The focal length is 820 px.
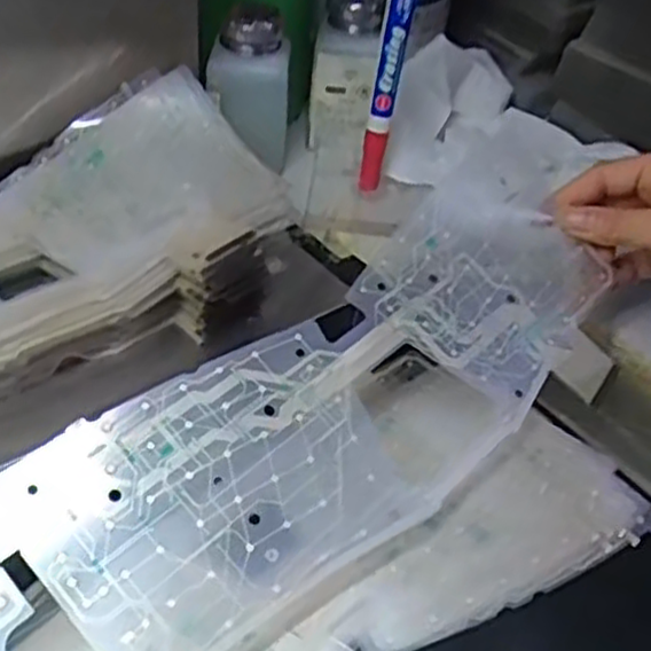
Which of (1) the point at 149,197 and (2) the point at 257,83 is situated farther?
(2) the point at 257,83

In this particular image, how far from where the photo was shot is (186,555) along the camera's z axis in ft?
1.00

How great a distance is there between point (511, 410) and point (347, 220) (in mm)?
197

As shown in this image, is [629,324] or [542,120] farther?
[542,120]

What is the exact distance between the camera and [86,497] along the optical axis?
11.93 inches

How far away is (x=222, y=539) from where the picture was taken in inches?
12.30

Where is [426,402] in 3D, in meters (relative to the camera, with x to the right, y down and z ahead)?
(0.051, 0.039, 0.412)

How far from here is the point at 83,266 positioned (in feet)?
1.40

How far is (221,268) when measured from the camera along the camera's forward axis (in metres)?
0.42

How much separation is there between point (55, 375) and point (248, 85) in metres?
0.23

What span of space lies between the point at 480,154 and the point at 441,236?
17.7 cm

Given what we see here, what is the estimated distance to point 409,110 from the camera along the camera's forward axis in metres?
0.57

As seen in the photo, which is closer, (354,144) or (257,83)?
(257,83)

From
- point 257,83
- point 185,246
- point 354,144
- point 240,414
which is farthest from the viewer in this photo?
point 354,144

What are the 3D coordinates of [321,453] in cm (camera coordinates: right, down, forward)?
(-0.2, 5.4, 34.3)

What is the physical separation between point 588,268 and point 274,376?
18.8 cm

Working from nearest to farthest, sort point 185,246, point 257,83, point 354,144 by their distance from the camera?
1. point 185,246
2. point 257,83
3. point 354,144

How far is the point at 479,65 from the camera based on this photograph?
0.62 metres

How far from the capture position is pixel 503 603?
339mm

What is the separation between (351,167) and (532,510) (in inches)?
11.23

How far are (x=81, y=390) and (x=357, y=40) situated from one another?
0.29 metres

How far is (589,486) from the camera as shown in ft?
1.25

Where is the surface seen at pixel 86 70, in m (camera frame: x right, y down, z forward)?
(-0.140, -0.149, 0.479)
